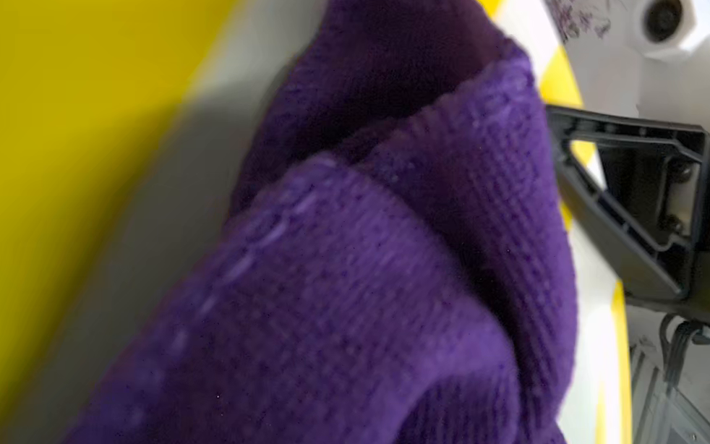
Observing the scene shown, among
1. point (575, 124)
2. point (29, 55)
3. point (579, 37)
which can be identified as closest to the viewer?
point (29, 55)

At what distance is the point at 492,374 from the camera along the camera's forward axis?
70 millimetres

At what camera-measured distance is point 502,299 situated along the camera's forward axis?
0.071 metres

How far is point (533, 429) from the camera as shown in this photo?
0.073 metres

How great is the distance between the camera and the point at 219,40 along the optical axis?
0.266 ft

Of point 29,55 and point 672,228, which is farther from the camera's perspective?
point 672,228

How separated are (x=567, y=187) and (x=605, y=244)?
27 mm

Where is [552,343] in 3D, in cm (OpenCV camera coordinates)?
(2.9, 1.7, 7.0)

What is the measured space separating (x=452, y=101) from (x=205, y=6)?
4.0 centimetres

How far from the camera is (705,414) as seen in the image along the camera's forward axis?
731 millimetres

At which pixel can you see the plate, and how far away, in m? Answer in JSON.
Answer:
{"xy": [14, 85], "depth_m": 0.065}

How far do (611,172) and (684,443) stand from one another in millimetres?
727

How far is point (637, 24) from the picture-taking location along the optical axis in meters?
0.200

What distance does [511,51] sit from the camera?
0.074 m

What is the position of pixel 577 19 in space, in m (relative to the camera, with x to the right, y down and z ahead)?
(0.299, -0.256, 0.586)

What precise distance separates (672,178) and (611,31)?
0.500 m

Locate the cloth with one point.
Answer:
(352, 311)

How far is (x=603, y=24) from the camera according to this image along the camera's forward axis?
565 mm

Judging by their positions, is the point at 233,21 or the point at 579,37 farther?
the point at 579,37
